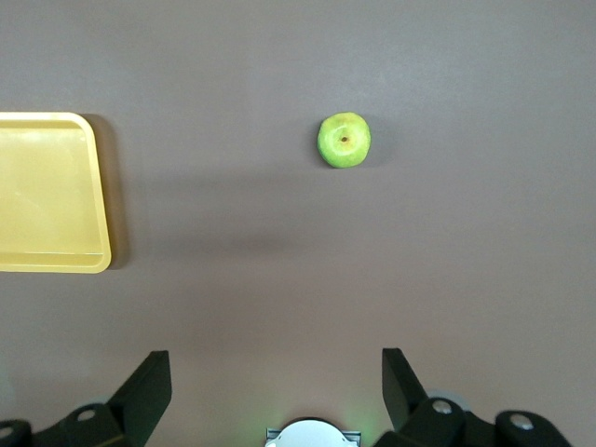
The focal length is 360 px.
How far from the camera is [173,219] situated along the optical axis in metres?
0.609

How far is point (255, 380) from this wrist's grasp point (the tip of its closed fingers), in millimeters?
579

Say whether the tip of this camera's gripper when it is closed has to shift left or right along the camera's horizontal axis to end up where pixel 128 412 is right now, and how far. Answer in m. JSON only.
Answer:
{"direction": "left", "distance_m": 0.044}

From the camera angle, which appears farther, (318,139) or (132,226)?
(132,226)

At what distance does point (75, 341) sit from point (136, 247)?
0.801 ft

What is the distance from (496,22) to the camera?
0.501m

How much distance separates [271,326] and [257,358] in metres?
0.074

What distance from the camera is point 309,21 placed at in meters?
0.515

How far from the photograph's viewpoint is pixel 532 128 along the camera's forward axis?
1.756ft

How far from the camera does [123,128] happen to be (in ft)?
1.876

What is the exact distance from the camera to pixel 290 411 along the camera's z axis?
0.701 m

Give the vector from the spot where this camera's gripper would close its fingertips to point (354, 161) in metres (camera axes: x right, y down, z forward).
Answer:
(0.086, -0.148, 0.336)

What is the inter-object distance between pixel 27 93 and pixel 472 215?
73.5cm

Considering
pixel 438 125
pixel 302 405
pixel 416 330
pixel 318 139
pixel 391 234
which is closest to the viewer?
pixel 318 139

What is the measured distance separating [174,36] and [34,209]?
1.243 ft

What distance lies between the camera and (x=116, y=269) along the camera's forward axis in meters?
0.641

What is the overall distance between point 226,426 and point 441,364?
0.440 meters

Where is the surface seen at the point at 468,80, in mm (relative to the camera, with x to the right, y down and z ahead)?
(247, -211, 523)

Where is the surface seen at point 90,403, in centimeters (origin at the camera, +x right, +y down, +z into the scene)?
(-42.6, 36.4, 72.6)

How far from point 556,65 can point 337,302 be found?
0.487 m

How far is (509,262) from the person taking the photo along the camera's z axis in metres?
0.593

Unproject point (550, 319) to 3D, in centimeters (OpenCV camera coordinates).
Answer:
(43.3, 16.4, 61.6)

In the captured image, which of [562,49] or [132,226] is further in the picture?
[132,226]

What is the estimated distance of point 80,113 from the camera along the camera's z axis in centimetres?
57.0

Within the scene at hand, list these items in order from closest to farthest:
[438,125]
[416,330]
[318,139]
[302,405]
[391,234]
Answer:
1. [318,139]
2. [438,125]
3. [391,234]
4. [416,330]
5. [302,405]

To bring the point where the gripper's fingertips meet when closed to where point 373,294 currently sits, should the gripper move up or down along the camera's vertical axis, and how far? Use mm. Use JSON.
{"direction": "down", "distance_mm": 61}
